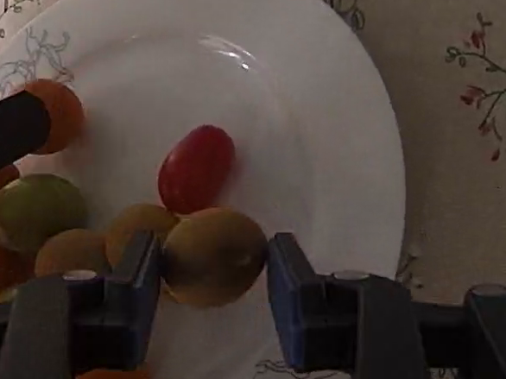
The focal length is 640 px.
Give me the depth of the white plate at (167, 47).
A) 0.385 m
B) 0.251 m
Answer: B
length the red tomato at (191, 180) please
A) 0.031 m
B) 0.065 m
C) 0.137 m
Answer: A
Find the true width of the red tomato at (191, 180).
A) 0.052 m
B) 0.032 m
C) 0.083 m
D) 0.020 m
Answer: D
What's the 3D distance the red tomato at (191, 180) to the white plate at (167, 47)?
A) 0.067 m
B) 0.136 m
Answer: A
